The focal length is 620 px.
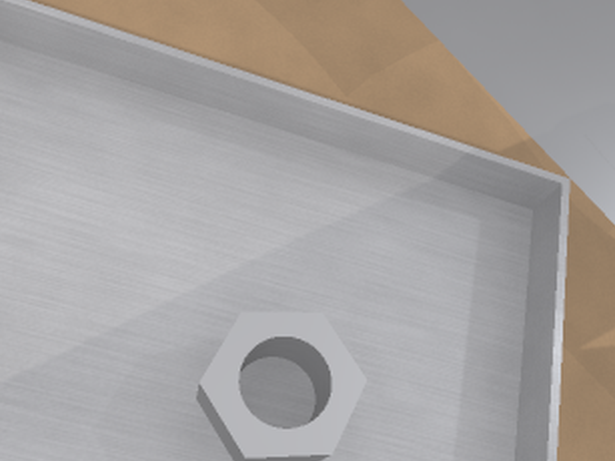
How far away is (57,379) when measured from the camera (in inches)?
5.43

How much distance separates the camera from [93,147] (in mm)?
167

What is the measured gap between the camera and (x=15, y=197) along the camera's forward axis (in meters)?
0.156

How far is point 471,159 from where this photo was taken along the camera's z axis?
0.175 m

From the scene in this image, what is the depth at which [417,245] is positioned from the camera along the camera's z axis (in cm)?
17.4

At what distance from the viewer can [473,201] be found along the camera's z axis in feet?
0.607

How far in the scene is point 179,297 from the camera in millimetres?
153

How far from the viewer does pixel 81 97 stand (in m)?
0.173
